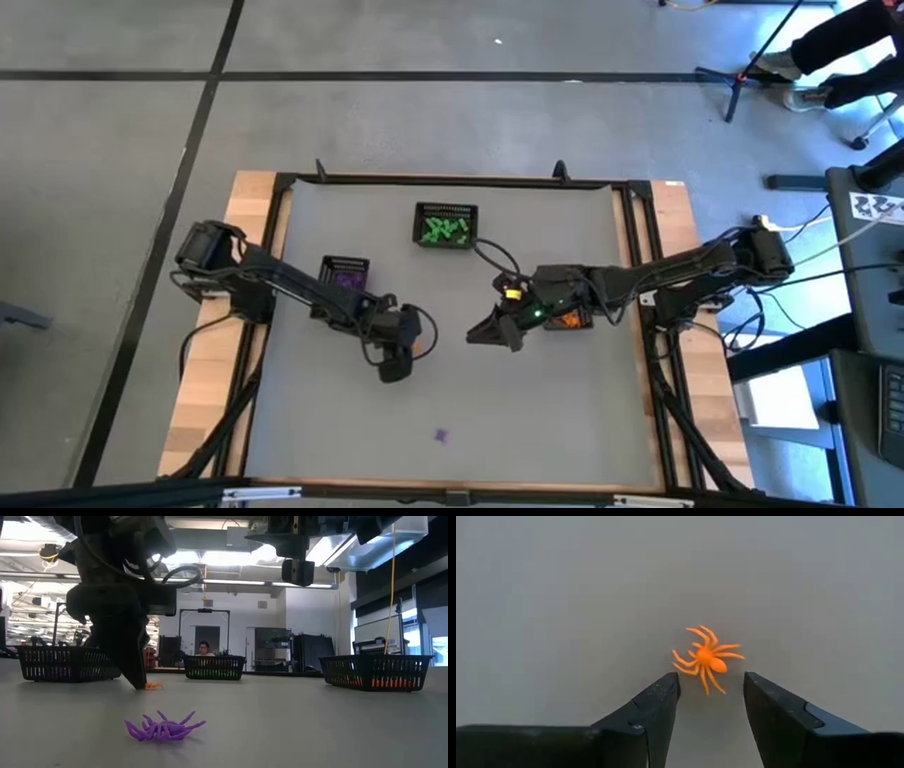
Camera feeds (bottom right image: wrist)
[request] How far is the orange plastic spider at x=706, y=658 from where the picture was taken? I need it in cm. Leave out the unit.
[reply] 10.9
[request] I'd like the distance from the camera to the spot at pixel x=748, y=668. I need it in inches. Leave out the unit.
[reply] 4.3
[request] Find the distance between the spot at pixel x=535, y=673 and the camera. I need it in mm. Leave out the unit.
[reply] 101
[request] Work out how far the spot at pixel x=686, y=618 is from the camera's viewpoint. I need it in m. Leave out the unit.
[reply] 0.108
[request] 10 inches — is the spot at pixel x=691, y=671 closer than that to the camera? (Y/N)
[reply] Y
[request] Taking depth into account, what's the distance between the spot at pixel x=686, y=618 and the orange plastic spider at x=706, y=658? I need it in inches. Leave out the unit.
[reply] 0.8
